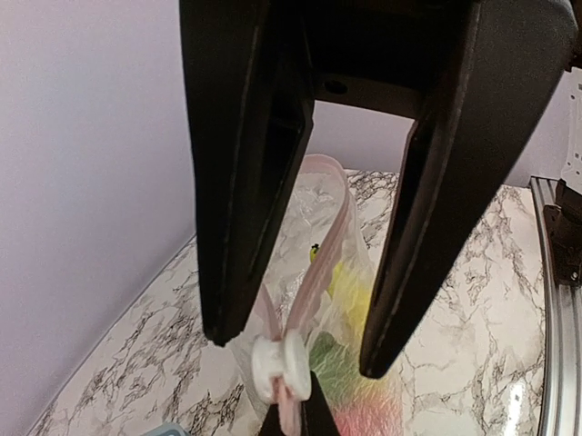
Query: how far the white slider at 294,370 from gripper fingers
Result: 2.0 centimeters.
